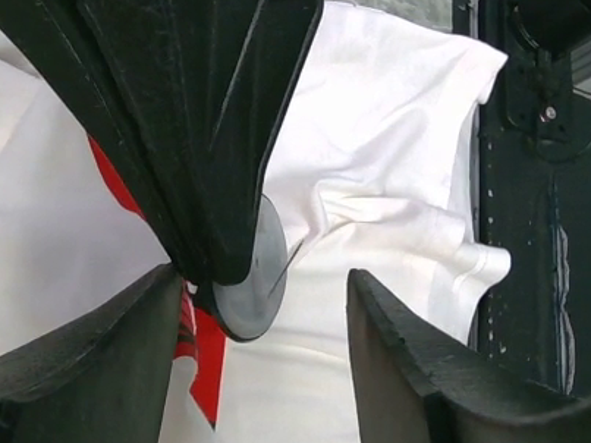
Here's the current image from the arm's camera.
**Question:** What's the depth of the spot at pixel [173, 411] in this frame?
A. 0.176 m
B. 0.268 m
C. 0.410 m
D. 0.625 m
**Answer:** A. 0.176 m

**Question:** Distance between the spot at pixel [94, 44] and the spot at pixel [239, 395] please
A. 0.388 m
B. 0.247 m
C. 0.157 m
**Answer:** B. 0.247 m

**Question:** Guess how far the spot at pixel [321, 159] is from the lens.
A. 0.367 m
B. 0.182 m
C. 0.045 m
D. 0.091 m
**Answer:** A. 0.367 m

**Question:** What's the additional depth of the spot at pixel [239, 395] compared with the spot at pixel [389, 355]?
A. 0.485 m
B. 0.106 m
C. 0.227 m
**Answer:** C. 0.227 m

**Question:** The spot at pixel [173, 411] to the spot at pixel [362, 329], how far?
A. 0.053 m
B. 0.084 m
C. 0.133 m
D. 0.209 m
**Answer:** B. 0.084 m

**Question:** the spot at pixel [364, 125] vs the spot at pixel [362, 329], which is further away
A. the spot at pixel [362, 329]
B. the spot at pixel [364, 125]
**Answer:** B. the spot at pixel [364, 125]

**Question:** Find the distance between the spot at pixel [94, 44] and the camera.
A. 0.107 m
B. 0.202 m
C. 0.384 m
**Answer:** A. 0.107 m

